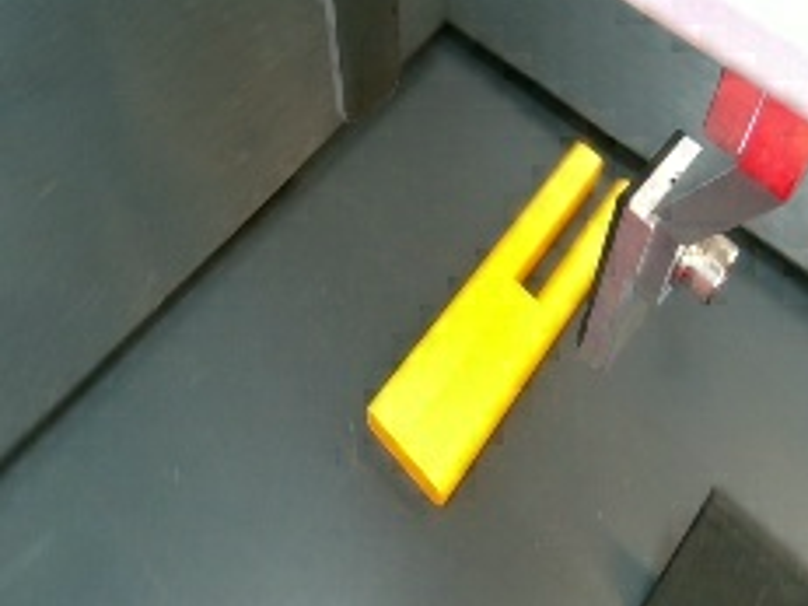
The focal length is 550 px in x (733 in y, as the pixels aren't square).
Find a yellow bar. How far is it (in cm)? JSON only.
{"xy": [435, 411], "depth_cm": 21.0}
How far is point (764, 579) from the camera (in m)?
0.174
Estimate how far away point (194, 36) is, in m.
0.234
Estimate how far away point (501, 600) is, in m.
0.197
